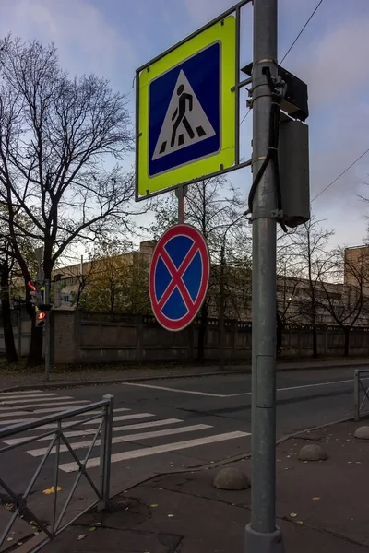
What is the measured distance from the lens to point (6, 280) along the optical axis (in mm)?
24016

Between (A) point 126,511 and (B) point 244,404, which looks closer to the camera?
(A) point 126,511

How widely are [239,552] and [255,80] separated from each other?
3415mm

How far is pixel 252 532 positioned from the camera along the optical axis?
9.59ft

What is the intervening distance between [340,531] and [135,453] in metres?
4.11

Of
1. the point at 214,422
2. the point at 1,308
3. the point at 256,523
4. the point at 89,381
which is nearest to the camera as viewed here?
the point at 256,523

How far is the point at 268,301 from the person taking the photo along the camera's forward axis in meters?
2.99

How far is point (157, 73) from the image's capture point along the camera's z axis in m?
3.96

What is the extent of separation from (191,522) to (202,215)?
71.3 ft

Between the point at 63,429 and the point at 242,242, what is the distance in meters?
21.9

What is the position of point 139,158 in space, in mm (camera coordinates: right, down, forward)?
(-364, -958, 4051)

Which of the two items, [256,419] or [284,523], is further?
[284,523]

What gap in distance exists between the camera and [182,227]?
331cm

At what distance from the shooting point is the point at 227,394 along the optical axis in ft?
51.1

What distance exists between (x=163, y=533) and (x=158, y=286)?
7.21ft

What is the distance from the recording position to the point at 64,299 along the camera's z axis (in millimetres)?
19578

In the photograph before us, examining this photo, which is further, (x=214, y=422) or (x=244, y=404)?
(x=244, y=404)

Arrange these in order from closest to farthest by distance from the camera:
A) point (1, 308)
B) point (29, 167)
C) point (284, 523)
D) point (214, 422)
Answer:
1. point (284, 523)
2. point (214, 422)
3. point (29, 167)
4. point (1, 308)

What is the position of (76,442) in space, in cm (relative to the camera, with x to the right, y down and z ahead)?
(-132, 203, 607)

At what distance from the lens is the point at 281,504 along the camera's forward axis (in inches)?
197

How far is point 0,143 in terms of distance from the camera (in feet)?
68.3

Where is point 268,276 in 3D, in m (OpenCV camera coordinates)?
(0.51, 0.00, 3.02)

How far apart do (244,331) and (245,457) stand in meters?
24.5
